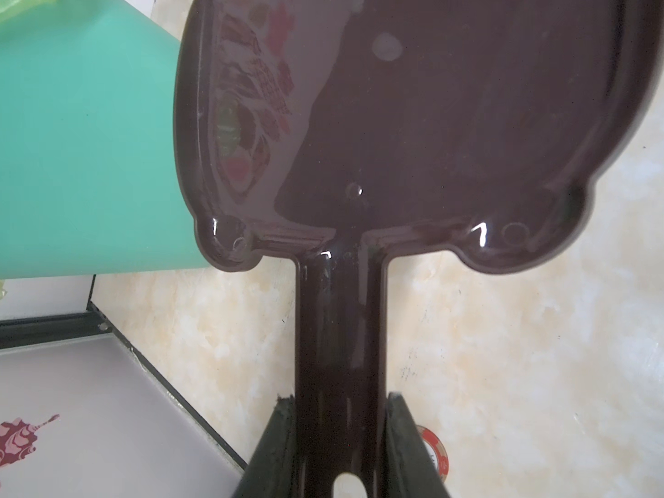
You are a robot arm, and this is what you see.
**Question:** Find the distance between the spot at pixel <478, 331> and the camera.
**Answer:** 0.209 meters

**Question:** What's the z-distance of the spot at pixel <4, 448> from the camera?
**Answer:** 0.333 meters

**Question:** Give the depth of the spot at pixel <25, 163> relative to the camera.
**Answer:** 0.169 meters

**Question:** What depth would a depth sensor at the camera report for the spot at pixel <631, 275>?
**Answer:** 0.169 meters

